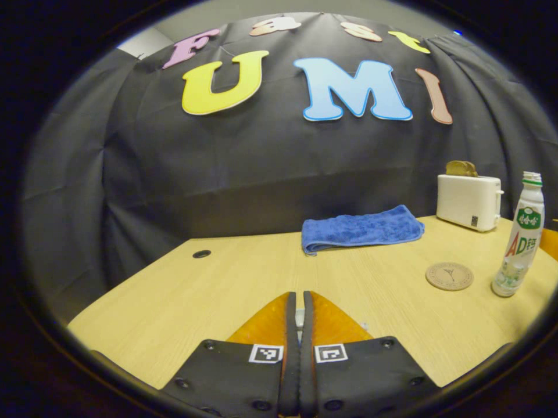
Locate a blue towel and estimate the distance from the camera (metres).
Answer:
(361, 229), 0.478 metres

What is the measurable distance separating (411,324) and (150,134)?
3.111 feet

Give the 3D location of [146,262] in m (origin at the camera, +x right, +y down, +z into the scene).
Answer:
(-0.619, 0.266, 0.664)

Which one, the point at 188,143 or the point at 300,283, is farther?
the point at 188,143

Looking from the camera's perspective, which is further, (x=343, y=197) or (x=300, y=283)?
(x=343, y=197)

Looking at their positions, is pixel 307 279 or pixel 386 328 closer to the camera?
pixel 386 328

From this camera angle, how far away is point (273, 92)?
1.708 feet

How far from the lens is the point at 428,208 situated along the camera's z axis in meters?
0.530

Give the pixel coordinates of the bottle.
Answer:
(518,244)

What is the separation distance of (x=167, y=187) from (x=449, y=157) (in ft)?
3.519

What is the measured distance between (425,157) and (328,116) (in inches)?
15.00

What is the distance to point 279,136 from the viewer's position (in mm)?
551

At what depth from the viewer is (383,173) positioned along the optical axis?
53.1 centimetres

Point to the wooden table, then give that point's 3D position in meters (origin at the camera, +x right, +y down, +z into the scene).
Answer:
(201, 290), at (-0.160, 0.184, 0.320)

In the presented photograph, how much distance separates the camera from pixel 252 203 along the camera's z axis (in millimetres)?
605

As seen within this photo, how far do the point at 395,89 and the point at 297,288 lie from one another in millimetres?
754

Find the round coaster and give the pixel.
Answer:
(449, 276)

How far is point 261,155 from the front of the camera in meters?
0.567

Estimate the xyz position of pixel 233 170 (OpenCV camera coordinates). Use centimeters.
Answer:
(-15.0, -14.2, 58.1)

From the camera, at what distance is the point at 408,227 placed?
1.407ft

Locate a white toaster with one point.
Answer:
[468, 202]

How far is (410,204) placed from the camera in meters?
0.543
